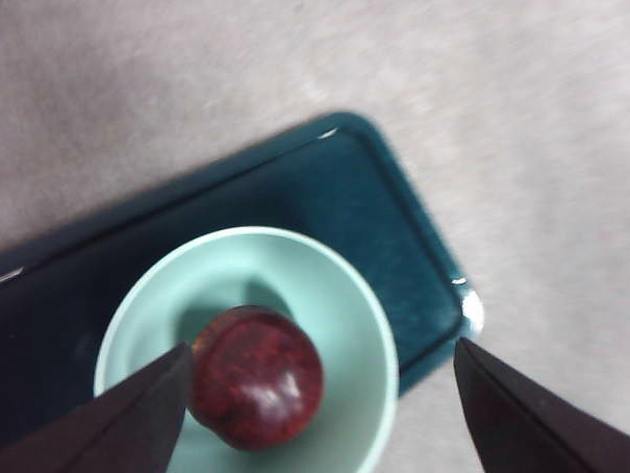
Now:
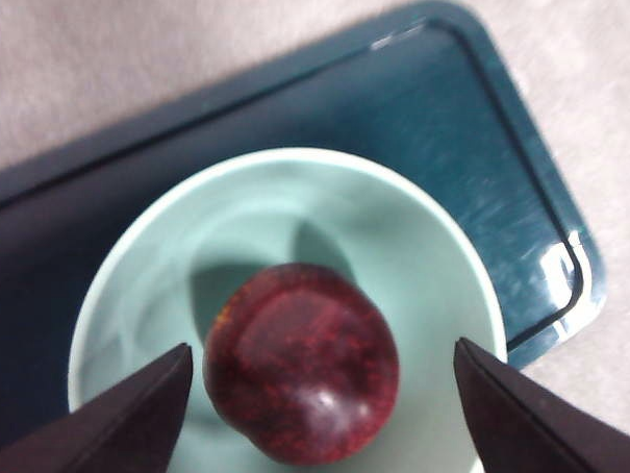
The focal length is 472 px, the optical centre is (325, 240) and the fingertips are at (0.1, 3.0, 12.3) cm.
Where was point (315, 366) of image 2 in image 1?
[264, 372]
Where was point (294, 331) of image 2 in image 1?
[248, 350]
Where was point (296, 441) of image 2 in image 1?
[252, 426]
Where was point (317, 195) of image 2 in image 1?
[262, 256]
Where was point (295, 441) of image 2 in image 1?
[251, 426]
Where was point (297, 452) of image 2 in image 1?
[253, 435]
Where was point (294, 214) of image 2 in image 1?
[246, 270]
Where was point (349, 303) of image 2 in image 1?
[286, 330]
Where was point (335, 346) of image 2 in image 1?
[278, 358]
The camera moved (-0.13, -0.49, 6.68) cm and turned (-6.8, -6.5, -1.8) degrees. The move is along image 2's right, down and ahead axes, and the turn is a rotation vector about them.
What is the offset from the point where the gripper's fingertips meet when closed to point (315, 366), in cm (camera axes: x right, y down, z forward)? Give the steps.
In image 1: (264, 372)
Lens distortion: small
Corrected for the turn = (264, 372) rotated by (6.8, 6.5, 1.8) degrees = (316, 311)
Shift in y = 311 - 366 = -55 px
Pixels from centre = 311 - 240 = 71 px
Depth = (focal length · move down - pixels from centre · move ahead) / shift = (472 · (-0.49) - 71 · 6.68) / (-55) = (-231.28 - 474.28) / (-55) = -705.56 / (-55) = 12.8 cm
Right of the camera = (x - centre x) · depth / focal length = (315 - 325) · 12.8 / 472 = -0.3 cm
Down from the camera = (y - centre y) · depth / focal length = (366 - 240) · 12.8 / 472 = 3.4 cm
From the fingertips = (right, down, depth) - fingertips = (-0.3, 3.4, 12.8) - (0.1, 3.0, 12.3) = (-0.4, 0.4, 0.5) cm
Between the fingers? yes
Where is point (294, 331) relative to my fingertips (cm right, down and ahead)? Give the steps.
In image 1: (248, 350)
Lens distortion: small
Corrected for the turn = (248, 350) rotated by (6.8, 6.5, 1.8) degrees = (301, 290)
Shift in y = 290 - 331 = -41 px
Pixels from centre = 290 - 240 = 50 px
Depth = (focal length · move down - pixels from centre · move ahead) / shift = (472 · (-0.49) - 50 · 6.68) / (-41) = (-231.28 - 334) / (-41) = -565.28 / (-41) = 13.8 cm
Right of the camera = (x - centre x) · depth / focal length = (294 - 325) · 13.8 / 472 = -0.9 cm
Down from the camera = (y - centre y) · depth / focal length = (331 - 240) · 13.8 / 472 = 2.7 cm
From the fingertips = (right, down, depth) - fingertips = (-0.9, 2.7, 13.8) - (0.1, 3.0, 12.3) = (-1.0, -0.3, 1.5) cm
Between the fingers? maybe
